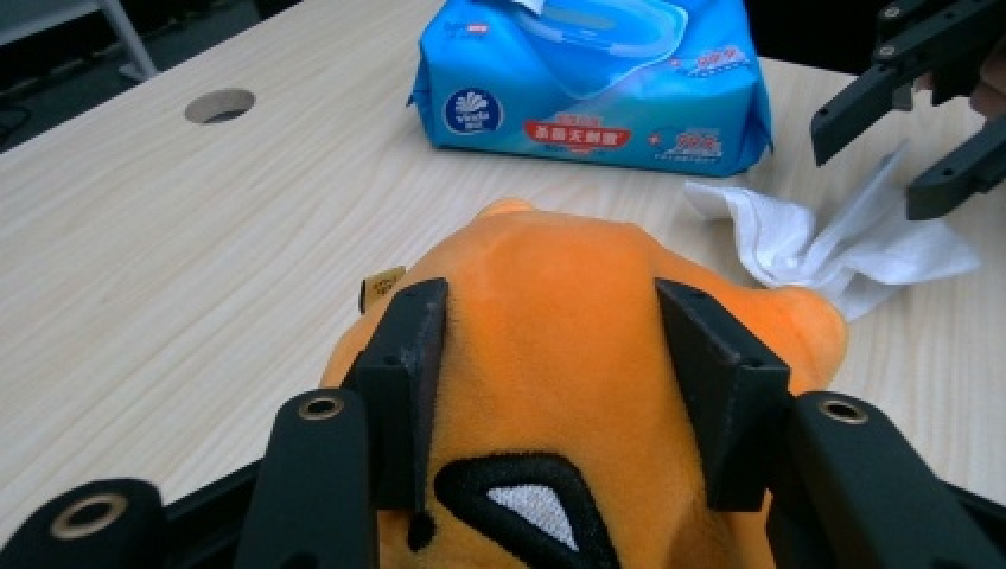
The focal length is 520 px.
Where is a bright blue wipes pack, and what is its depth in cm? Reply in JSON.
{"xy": [606, 81], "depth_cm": 27.4}
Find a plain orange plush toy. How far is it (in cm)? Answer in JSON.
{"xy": [563, 489], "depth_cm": 7.7}
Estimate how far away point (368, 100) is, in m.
0.37
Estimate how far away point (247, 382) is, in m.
0.22
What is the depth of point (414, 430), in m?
0.07
